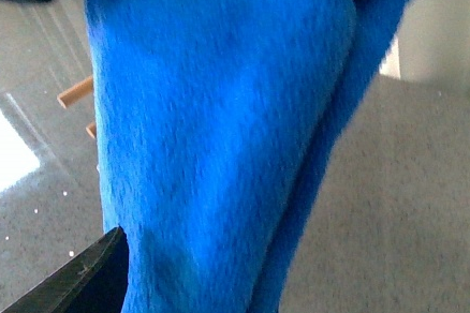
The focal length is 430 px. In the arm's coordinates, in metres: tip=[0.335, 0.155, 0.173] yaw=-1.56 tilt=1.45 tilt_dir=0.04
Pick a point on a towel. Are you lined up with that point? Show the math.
Towel: pixel (238, 51)
Spot straight below the gripper: (294, 241)
Offset right in the picture ≈ -0.006 m
Offset up in the picture ≈ 0.025 m
Picture right, in the arm's axes = (cos(yaw), sin(yaw)) = (cos(-1.56), sin(-1.56)) = (0.011, -1.000)
Picture up, in the arm's axes = (-sin(yaw), cos(yaw)) = (1.000, 0.011)
Move = offset right * picture right + offset up * picture up = -0.006 * (0.011, -1.000) + 0.025 * (1.000, 0.011) = (0.025, 0.006) m
Goal = tip + move = (0.335, 0.155) + (0.025, 0.006) = (0.360, 0.161) m
Distance to move = sqrt(0.025^2 + 0.006^2) = 0.026 m
Lined up (within 0.02 m)? 0.026 >= 0.02, so no
